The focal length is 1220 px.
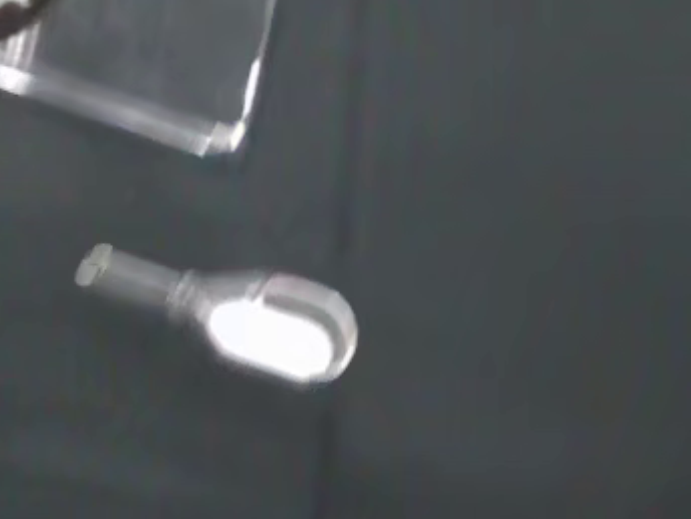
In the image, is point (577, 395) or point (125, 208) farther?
point (577, 395)

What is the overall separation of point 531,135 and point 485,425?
14.9cm

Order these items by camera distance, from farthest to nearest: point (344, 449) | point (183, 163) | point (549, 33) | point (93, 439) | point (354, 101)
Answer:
point (549, 33)
point (354, 101)
point (183, 163)
point (344, 449)
point (93, 439)

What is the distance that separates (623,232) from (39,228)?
0.864ft

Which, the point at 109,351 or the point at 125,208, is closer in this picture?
the point at 109,351

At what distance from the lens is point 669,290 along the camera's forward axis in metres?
0.561

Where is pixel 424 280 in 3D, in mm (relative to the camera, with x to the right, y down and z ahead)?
(33, 9, 515)

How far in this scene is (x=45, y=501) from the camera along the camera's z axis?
417mm

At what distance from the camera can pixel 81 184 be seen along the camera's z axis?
0.477 metres

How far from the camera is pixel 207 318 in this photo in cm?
46.4

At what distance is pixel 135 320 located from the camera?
0.459 metres

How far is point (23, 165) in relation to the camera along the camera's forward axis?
471 mm

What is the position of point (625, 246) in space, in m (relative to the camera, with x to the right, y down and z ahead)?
(0.127, -0.006, 0.563)

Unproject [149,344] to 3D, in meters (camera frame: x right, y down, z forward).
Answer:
(-0.073, 0.032, 0.457)

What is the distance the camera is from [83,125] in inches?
19.25

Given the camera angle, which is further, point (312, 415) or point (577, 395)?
point (577, 395)

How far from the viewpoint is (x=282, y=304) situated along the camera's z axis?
18.46 inches

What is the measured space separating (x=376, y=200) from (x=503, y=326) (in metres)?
0.076

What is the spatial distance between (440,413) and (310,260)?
0.081 meters

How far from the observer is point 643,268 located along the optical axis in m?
0.561

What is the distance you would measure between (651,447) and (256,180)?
201 millimetres

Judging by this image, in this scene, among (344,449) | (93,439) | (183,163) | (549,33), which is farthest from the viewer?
(549,33)

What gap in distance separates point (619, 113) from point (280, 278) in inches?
8.08
